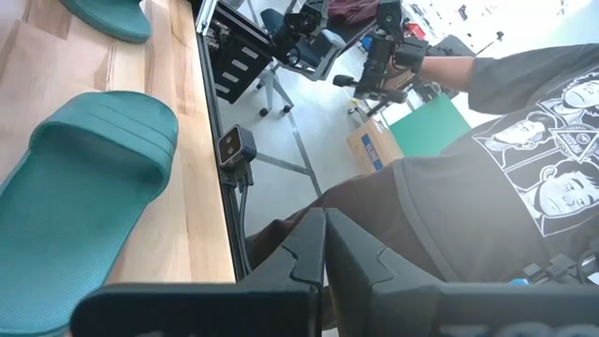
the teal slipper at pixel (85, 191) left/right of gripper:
Left
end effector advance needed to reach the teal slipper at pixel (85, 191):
13 cm
